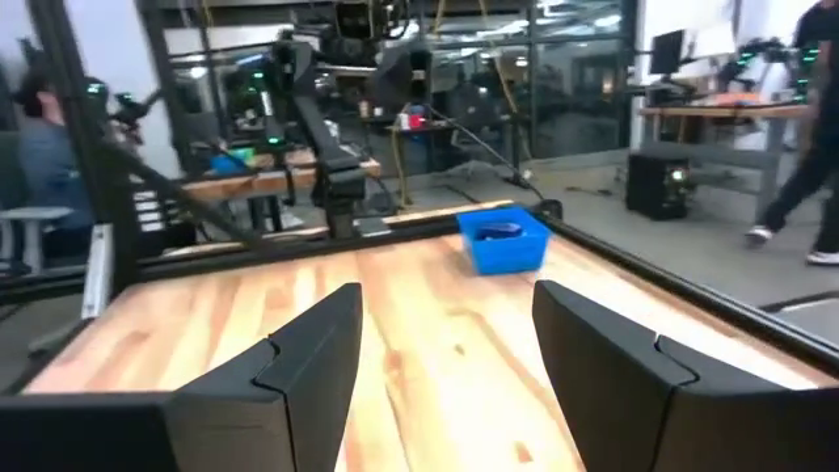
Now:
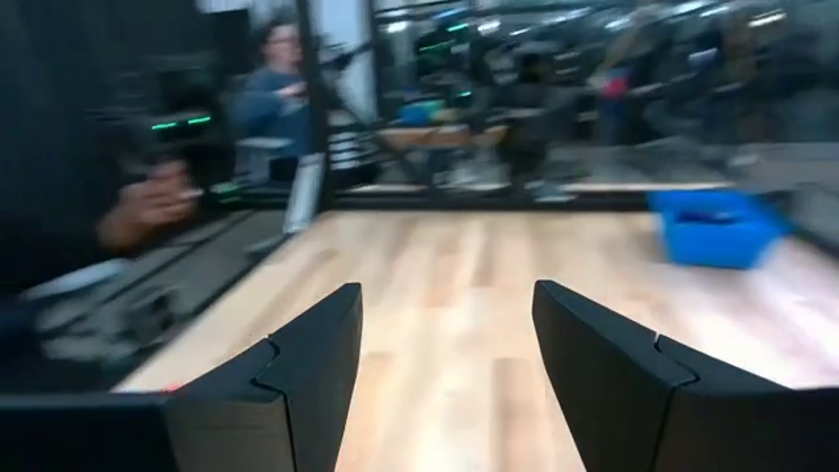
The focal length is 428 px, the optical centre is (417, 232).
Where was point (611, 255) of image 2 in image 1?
[432, 278]
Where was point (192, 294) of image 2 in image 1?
out of view
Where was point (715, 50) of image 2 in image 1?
[491, 87]
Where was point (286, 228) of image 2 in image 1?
[84, 313]
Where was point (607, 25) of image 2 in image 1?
hidden
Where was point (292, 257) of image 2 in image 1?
[91, 349]
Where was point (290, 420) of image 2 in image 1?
on the gripper
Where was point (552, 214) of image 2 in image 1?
[378, 248]
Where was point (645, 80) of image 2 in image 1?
[442, 114]
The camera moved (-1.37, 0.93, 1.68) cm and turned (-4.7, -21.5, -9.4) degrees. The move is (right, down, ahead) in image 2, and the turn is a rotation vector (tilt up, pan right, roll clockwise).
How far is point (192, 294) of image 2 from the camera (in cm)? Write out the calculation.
In image 1: out of view, so can't triangulate
Estimated depth ≈ 51.4 cm
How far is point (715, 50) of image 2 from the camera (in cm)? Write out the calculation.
In image 1: (491, 87)
Lens distortion: small
Without the rotation = (491, 87) rotated by (4.7, 21.5, 9.4) degrees = (716, 50)
Shift in x = 716 − 715 = 1 px, too small to triangulate
Estimated depth ≈ 360.1 cm
